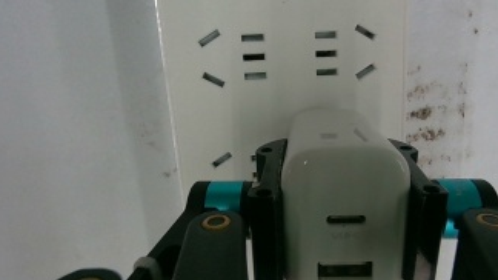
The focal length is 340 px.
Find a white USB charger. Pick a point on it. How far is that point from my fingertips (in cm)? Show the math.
Where the fingertips would meet: pixel (324, 166), depth ~ 11.2 cm
White USB charger: pixel (345, 233), depth ~ 7.6 cm
Ahead = object depth - fingertip depth = 7.6 - 11.2 = -3.6 cm
Right of the fingertips ~ 0.2 cm
Down from the fingertips ~ 1.3 cm
Straight-line distance = sqrt(ahead**2 + right**2 + down**2) = sqrt((-3.6)**2 + 0.2**2 + 1.3**2) = 3.8 cm
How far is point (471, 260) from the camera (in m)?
0.066
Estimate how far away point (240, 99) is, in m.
0.118
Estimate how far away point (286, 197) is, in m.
0.076
